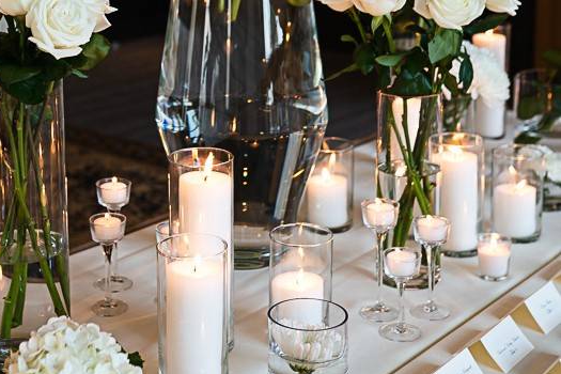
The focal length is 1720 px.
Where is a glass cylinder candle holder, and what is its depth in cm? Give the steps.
Pixel: (204, 201)
Edge pixels: (191, 150), (232, 346)
Size in pixels = sqrt((232 - 191)^2 + (346 - 150)^2) = 200 px
True size: about 24.9 cm
Depth = focal length * true size / size in pixels = 1720 * 24.9 / 200 = 214.1 cm
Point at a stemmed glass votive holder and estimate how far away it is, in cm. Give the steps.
Pixel: (380, 228)
Edge pixels: (378, 322), (379, 198)
Size in pixels = sqrt((379 - 378)^2 + (322 - 198)^2) = 124 px
True size: about 16.2 cm
Depth = focal length * true size / size in pixels = 1720 * 16.2 / 124 = 224.7 cm
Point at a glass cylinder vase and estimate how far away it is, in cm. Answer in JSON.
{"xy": [16, 212], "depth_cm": 205.6}
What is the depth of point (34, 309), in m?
2.074
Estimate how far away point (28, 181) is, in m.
2.062
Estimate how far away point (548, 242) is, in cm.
253.6
